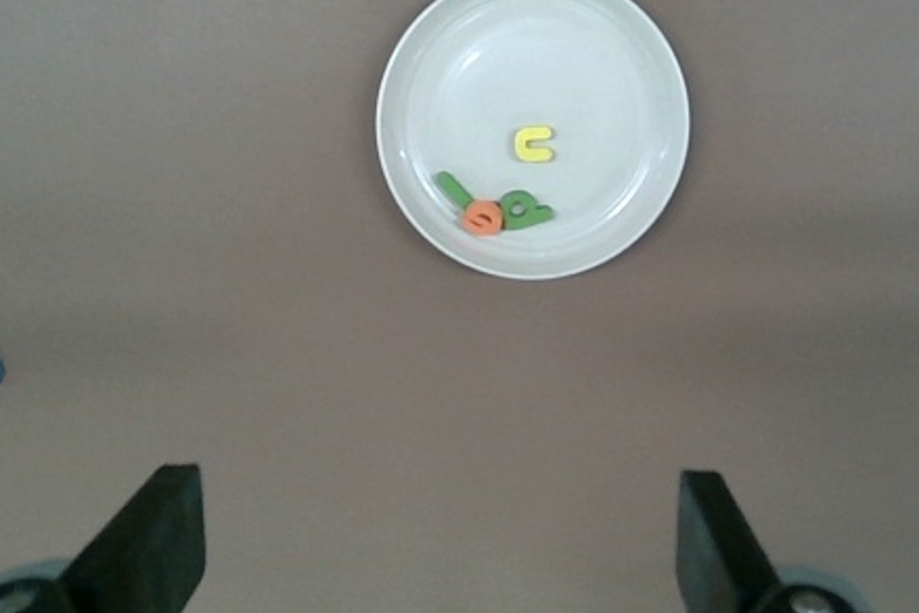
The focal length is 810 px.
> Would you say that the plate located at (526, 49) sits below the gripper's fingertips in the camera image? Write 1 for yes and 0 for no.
0
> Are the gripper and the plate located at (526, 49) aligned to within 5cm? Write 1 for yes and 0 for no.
0
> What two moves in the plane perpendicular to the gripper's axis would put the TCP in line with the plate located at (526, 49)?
right by 3.1cm / up by 11.1cm
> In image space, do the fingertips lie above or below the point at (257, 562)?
above
